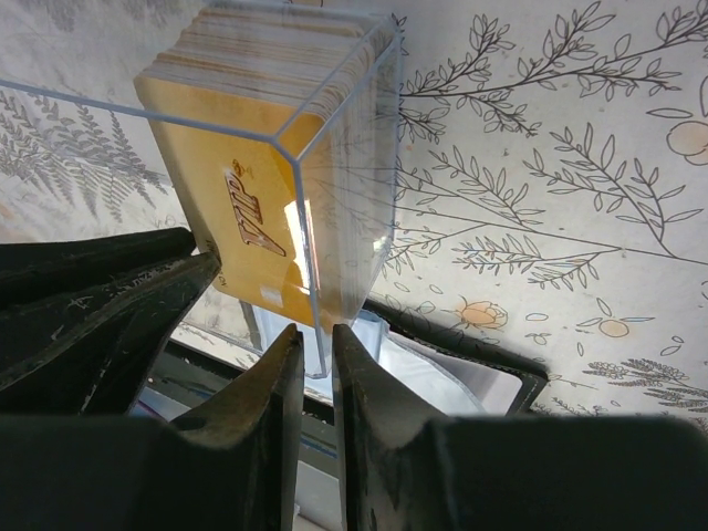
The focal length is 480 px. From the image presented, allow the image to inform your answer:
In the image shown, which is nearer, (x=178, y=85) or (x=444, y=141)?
(x=178, y=85)

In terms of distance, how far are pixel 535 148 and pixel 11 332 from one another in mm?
141

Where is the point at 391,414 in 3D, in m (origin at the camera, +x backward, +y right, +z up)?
(-0.078, 0.006, -0.024)

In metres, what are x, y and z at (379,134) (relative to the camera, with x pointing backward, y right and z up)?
(-0.141, 0.007, 0.038)

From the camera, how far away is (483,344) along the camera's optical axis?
21.4 cm

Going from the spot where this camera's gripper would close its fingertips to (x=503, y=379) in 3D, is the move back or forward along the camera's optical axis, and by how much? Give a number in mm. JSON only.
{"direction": "forward", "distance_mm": 62}

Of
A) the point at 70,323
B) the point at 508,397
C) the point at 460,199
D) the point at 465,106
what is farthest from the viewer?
the point at 508,397

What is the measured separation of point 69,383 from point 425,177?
0.405ft

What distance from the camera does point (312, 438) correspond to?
410 mm

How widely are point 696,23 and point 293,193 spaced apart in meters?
0.093

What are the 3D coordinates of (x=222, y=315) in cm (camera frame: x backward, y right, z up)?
(-30.9, -8.6, -3.3)

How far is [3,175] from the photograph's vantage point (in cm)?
30.0

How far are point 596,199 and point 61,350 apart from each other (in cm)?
14.8

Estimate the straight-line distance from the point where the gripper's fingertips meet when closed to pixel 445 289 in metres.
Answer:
0.070

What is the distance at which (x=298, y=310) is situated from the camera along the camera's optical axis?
0.161 m

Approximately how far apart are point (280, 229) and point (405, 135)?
5.2 cm

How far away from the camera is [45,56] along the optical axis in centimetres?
19.7

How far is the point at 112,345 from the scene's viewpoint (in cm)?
12.9

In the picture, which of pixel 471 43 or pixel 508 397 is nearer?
pixel 471 43

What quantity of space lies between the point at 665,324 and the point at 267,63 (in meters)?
0.151

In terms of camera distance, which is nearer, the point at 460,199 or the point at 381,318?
the point at 460,199

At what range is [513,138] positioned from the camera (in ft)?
0.457

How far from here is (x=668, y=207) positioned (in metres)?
0.136

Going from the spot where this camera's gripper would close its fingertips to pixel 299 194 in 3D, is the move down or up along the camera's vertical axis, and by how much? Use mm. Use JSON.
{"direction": "up", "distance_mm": 37}

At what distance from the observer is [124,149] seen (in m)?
0.221

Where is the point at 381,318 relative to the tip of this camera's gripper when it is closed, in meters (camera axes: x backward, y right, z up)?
(-0.076, 0.024, -0.004)

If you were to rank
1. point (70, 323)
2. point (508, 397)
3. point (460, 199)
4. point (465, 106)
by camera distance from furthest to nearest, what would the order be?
point (508, 397), point (460, 199), point (465, 106), point (70, 323)
